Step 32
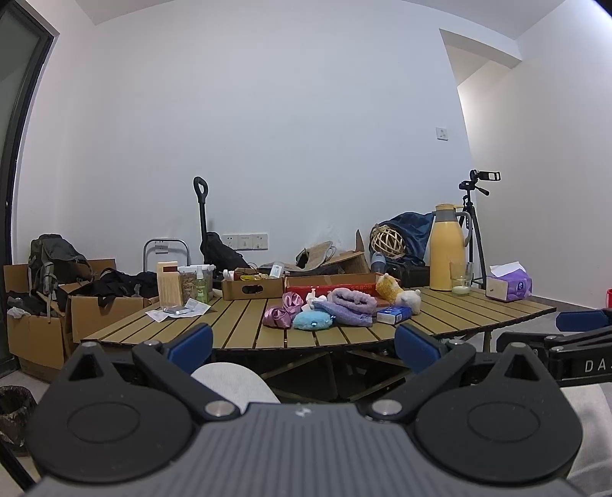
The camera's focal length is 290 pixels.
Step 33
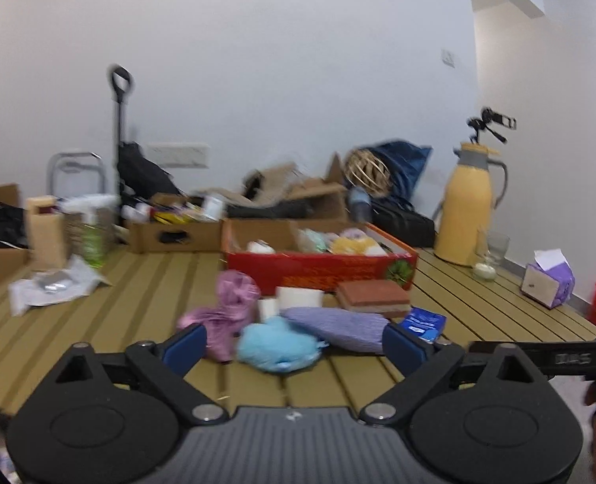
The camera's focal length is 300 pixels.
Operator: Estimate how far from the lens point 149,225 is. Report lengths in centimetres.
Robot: About 56.9 centimetres from the camera.
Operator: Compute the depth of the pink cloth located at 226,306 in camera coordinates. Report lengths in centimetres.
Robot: It's about 33.7 centimetres away.
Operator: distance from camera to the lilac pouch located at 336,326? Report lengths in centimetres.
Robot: 30.6 centimetres from the camera.
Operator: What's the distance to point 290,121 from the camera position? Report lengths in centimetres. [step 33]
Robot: Estimated at 115.8 centimetres.
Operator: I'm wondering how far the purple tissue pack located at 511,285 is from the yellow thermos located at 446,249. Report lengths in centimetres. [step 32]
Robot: That's roughly 29.1 centimetres.
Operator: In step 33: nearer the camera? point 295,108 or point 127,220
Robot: Pretty sure it's point 127,220.
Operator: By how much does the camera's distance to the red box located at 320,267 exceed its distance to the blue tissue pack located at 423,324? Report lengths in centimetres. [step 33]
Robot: The red box located at 320,267 is farther by 10.1 centimetres.
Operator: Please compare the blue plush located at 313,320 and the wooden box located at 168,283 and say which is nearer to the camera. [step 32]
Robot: That would be the blue plush.
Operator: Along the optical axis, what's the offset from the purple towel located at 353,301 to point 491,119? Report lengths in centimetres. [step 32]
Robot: 170.8 centimetres behind.
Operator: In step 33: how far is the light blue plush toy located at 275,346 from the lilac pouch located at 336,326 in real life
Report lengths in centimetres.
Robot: I'd say 7.0 centimetres.
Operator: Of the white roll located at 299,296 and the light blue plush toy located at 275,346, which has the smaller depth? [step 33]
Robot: That's the light blue plush toy.
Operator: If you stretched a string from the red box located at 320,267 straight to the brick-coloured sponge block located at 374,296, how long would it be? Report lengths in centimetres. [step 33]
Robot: Around 9.4 centimetres, point to point.
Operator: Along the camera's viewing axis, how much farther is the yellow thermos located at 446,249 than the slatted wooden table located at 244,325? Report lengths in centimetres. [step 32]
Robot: Estimated 25.8 centimetres.
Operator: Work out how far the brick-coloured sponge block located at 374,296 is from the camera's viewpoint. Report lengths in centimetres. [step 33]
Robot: 40.7 centimetres from the camera.
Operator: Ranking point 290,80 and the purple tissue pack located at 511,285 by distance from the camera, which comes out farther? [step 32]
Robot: It would be point 290,80.
